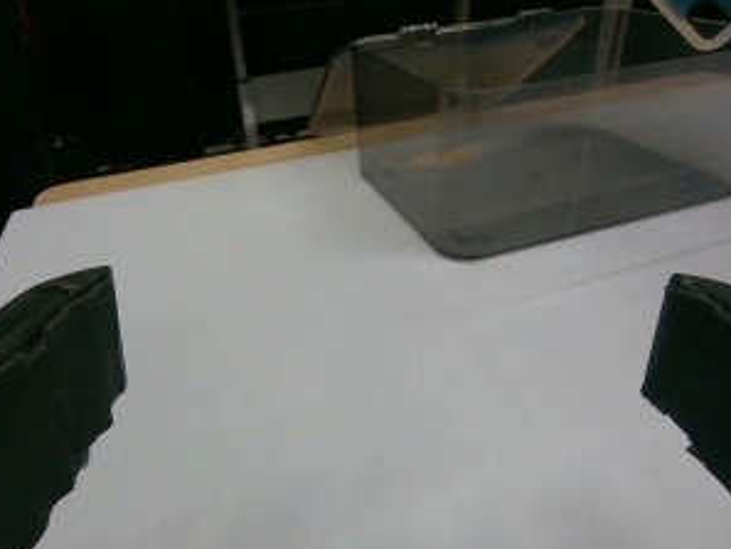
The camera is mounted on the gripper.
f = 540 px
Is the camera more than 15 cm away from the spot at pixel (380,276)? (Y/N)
Y
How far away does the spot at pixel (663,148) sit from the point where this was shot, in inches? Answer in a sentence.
In this image, the depth of the spot at pixel (663,148) is roughly 13 in.
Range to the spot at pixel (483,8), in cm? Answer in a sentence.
The distance between the lens and the spot at pixel (483,8) is 174 cm.
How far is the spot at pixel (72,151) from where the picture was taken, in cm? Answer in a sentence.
The spot at pixel (72,151) lies at roughly 169 cm from the camera.
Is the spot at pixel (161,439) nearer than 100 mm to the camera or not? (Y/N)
N
